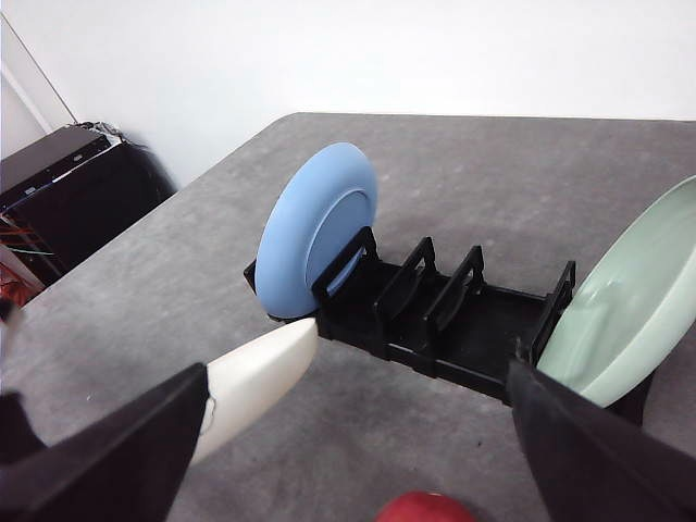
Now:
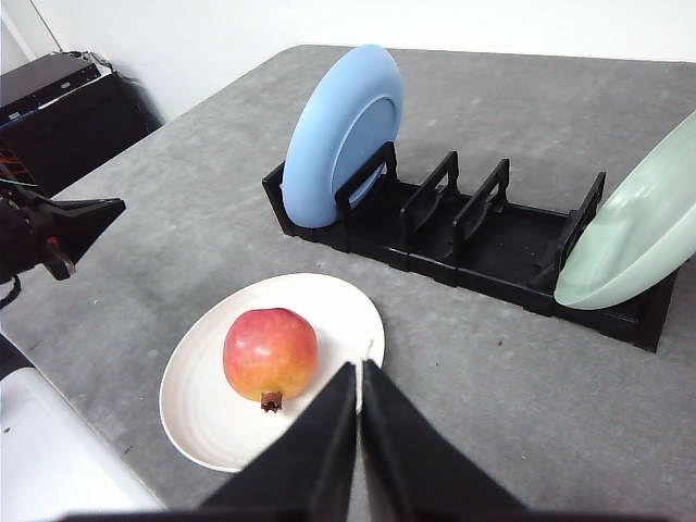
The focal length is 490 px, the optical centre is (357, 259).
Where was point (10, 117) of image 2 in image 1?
[26, 193]
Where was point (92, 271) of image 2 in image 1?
[88, 364]
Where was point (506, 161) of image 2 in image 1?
[478, 248]
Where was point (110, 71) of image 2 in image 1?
[120, 140]
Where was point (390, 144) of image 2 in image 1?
[368, 228]
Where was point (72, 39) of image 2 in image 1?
[85, 110]
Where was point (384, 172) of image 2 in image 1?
[365, 253]
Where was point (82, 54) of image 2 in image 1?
[94, 125]
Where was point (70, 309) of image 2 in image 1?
[64, 406]
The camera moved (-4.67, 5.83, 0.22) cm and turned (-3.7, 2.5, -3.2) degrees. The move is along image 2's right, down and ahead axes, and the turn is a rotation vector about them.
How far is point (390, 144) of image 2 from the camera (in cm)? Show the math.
In image 1: (368, 228)
Lens distortion: small
Corrected for the turn = (368, 228) rotated by (3.7, -2.5, 3.2) degrees = (349, 196)
Shift in y = 196 − 144 = 52 px
Pixels from centre = 196 − 259 = -63 px
Depth = (focal length × move down − pixels from centre × move ahead) / shift = (490 × 5.83 − (-63) × 0.22) / 52 = (2856.7 − (-13.86)) / 52 = 2870.56 / 52 = 55.2 cm
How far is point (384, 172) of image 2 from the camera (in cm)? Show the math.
In image 1: (365, 253)
Lens distortion: small
Corrected for the turn = (365, 253) rotated by (3.7, -2.5, 3.2) degrees = (345, 221)
Shift in y = 221 − 172 = 49 px
Pixels from centre = 221 − 259 = -38 px
Depth = (focal length × move down − pixels from centre × move ahead) / shift = (490 × 5.83 − (-38) × 0.22) / 49 = (2856.7 − (-8.36)) / 49 = 2865.06 / 49 = 58.5 cm
